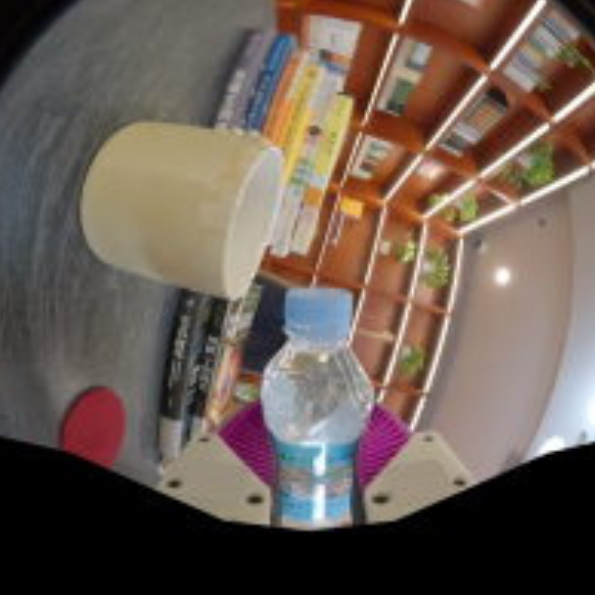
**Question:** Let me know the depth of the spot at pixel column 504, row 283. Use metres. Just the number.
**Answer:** 1.7

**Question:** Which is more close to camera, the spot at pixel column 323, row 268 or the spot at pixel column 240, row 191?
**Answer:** spot at pixel column 240, row 191

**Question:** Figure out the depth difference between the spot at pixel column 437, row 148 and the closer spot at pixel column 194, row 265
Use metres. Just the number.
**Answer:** 1.3

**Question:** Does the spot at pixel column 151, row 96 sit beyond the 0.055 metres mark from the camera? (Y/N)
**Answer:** Y

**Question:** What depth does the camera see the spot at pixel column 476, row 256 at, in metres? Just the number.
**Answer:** 2.1

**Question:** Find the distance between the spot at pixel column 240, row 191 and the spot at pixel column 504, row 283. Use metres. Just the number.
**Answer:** 2.3

